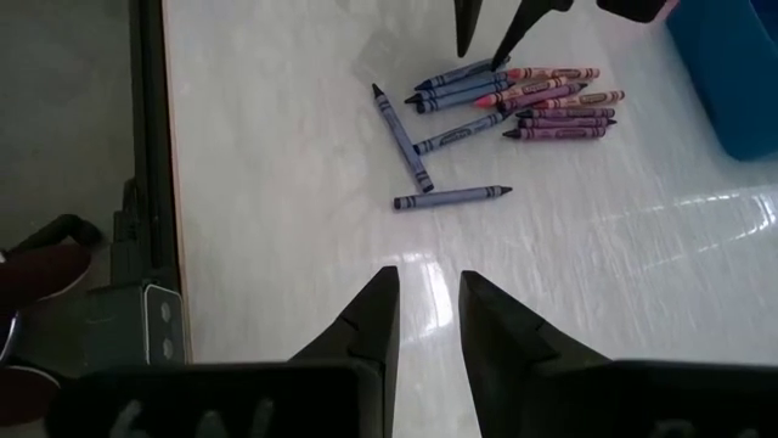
Is the purple crayon at <571, 89> located at a straight-line distance of at most 60 centimeters from the gripper's fingertips?
Answer:
yes
If you use the grey-blue crayon at <417, 169> as a reference, is the purple crayon at <571, 89> on the left or the right in the photo?
Answer:
right
Straight-line distance from the fingertips of the gripper to the blue crayon at <460, 133>: greater than 30 centimeters?
Answer:
no
